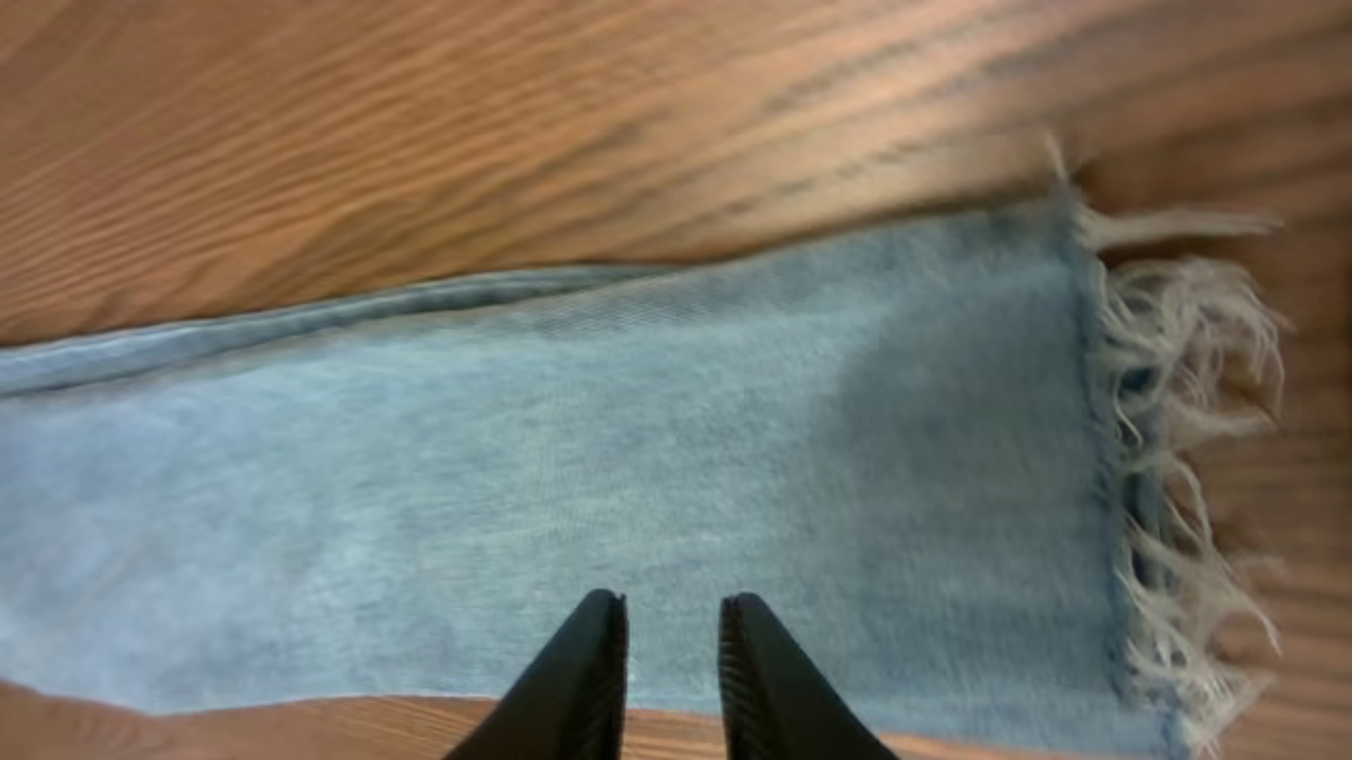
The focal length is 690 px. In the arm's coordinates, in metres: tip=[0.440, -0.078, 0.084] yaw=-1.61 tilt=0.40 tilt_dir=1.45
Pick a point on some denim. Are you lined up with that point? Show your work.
Denim: pixel (330, 486)
Going straight down, the gripper lands at: (816, 385)
Error right in the picture ≈ -0.190 m
Error up in the picture ≈ -0.079 m
Picture right, in the arm's axes = (cos(yaw), sin(yaw)) = (cos(-1.61), sin(-1.61)) = (-0.039, -0.999)
Picture up, in the arm's axes = (-sin(yaw), cos(yaw)) = (0.999, -0.039)
Move = error right · picture right + error up · picture up = -0.190 · (-0.039, -0.999) + (-0.079) · (0.999, -0.039) = (-0.072, 0.193) m
Goal = tip + move = (0.440, -0.078) + (-0.072, 0.193) = (0.368, 0.115) m
Length of the move = √((-0.072)² + 0.193²) = 0.206 m
Lined up (within 0.02 m)? 0.206 ≥ 0.02, so no
